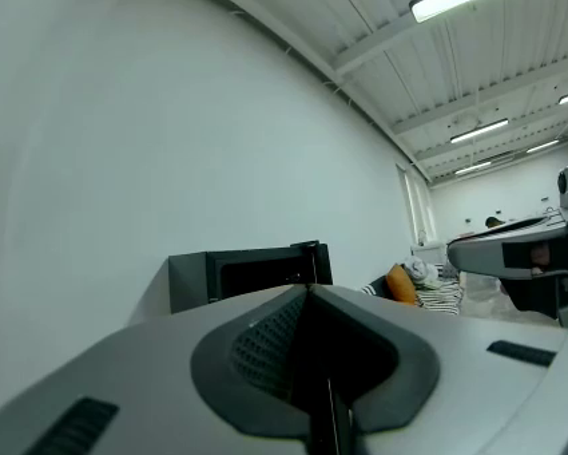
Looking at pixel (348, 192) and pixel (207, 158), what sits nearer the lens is pixel (207, 158).
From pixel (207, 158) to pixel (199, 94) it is 39.2 cm.
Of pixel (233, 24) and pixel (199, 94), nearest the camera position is pixel (199, 94).
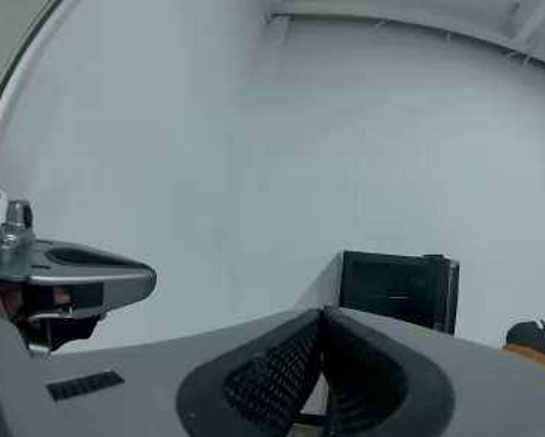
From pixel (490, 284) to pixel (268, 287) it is 139.7 cm.
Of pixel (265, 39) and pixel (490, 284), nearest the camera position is pixel (490, 284).
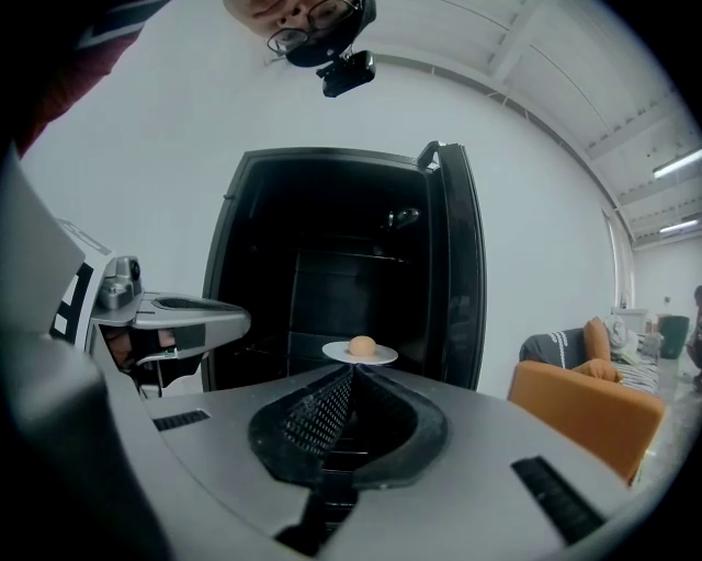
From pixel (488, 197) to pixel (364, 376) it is 100.5 cm.
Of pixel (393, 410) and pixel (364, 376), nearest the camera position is pixel (393, 410).
